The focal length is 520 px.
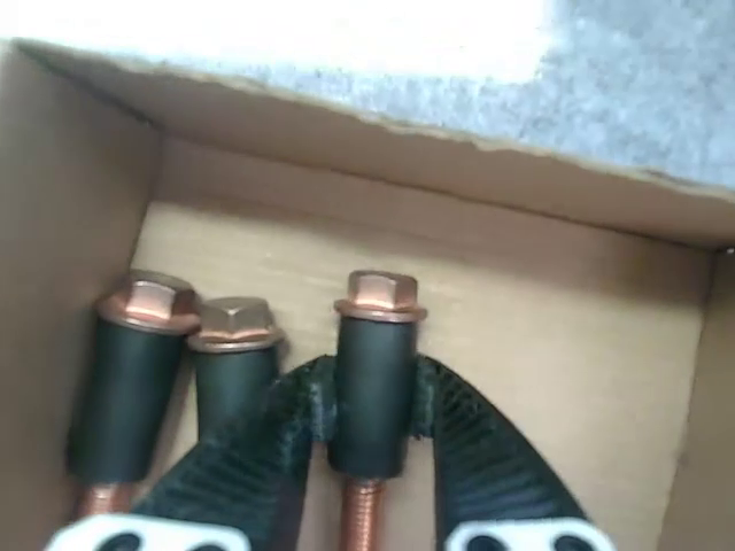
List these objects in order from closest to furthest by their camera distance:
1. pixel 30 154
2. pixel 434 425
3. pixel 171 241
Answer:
1. pixel 30 154
2. pixel 434 425
3. pixel 171 241

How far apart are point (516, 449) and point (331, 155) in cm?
6.8

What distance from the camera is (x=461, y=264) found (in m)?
0.129

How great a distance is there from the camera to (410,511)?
131 millimetres

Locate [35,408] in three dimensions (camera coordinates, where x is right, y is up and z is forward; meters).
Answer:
(-0.062, -0.024, 0.094)

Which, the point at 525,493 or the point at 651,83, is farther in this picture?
the point at 651,83

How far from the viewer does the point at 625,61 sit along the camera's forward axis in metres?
0.132

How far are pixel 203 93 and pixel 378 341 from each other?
5.7cm

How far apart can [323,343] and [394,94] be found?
6.4cm

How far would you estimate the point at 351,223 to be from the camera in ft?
0.419

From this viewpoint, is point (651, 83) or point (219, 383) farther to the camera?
point (651, 83)

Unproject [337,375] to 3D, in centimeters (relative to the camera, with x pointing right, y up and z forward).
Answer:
(-0.9, -2.2, 11.2)

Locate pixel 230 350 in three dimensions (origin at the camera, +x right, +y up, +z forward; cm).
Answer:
(-3.1, -1.5, 10.8)

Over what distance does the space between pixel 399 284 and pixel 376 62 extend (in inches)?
2.26

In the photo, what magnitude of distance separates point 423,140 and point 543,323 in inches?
2.65

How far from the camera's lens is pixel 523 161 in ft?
0.284

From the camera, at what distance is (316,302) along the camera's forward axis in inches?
5.03

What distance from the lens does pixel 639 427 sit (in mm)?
133

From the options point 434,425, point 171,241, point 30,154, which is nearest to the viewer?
point 30,154

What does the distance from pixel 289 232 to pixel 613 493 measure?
0.347 ft

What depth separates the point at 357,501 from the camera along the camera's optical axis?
0.366 ft

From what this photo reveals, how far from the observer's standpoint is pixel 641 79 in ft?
0.433
